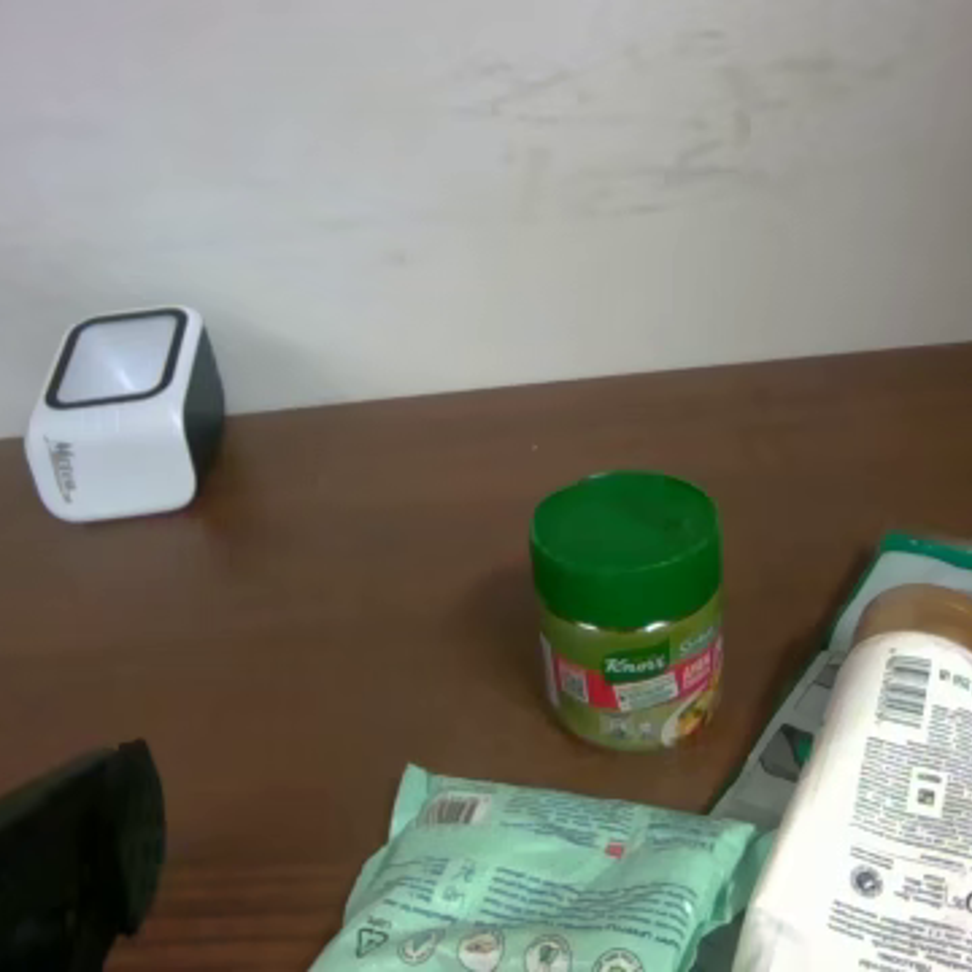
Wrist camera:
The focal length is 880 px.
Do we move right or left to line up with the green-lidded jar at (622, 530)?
Right.
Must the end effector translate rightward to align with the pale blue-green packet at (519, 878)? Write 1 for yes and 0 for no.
0
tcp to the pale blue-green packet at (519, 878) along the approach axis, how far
10.3 cm.
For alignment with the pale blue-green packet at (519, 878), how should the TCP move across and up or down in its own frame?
1.5 cm left / 12.9 cm down.
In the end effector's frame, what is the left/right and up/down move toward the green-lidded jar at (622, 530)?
1.6 cm right / 6.6 cm down.
